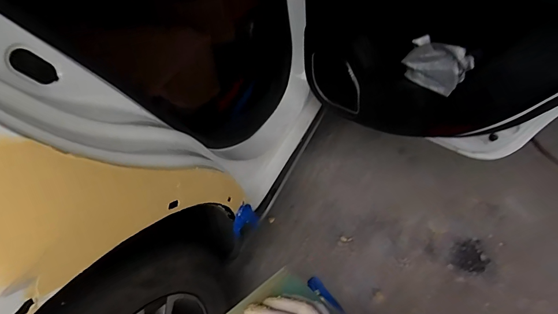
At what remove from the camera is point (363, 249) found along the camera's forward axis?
1.097 m

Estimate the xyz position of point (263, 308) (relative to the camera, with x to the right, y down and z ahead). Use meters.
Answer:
(-0.019, 0.177, 0.393)

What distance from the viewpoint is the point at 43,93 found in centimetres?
40.2

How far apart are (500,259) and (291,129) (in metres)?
0.741

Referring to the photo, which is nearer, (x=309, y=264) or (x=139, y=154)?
(x=139, y=154)

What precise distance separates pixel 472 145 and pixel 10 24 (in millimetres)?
923

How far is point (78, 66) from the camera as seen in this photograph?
43.7 centimetres

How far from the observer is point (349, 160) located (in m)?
1.354

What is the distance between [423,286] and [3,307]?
99.0cm

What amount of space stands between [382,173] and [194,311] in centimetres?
86.4

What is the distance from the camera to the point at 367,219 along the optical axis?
1.182 metres

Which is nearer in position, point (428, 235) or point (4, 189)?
point (4, 189)

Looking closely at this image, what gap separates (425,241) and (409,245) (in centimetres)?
6.4

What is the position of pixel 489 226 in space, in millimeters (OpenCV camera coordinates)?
(754, 249, 1202)

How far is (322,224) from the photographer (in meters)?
1.139

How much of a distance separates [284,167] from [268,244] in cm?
30.3

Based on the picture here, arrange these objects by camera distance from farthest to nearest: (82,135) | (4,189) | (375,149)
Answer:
(375,149), (82,135), (4,189)

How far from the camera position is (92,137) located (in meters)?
0.352

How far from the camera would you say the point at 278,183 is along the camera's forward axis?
0.909 metres

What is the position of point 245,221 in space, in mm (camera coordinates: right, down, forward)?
(-67, 130, 678)

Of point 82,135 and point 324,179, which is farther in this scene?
point 324,179

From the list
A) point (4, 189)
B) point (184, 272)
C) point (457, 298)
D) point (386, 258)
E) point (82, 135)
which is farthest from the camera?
point (386, 258)

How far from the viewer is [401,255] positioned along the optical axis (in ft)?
3.509
